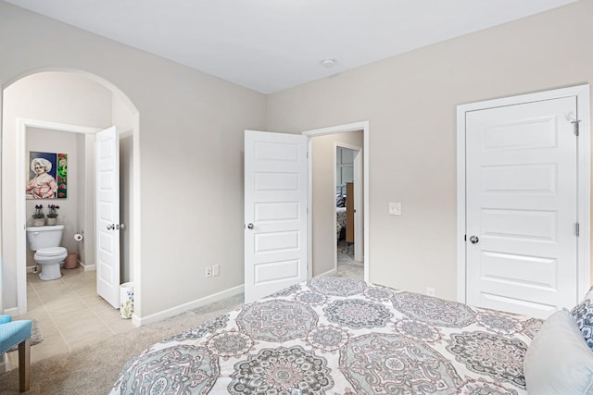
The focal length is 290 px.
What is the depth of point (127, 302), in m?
2.930
